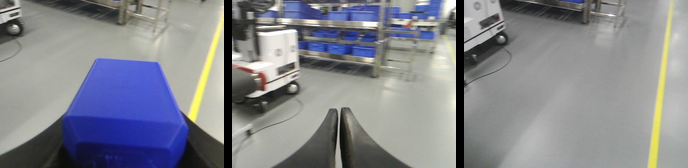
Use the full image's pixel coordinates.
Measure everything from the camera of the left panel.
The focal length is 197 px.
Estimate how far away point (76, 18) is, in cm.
295.9
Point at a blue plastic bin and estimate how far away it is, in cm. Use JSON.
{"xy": [125, 93], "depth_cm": 9.4}
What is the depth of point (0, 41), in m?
2.20
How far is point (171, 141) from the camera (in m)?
0.07
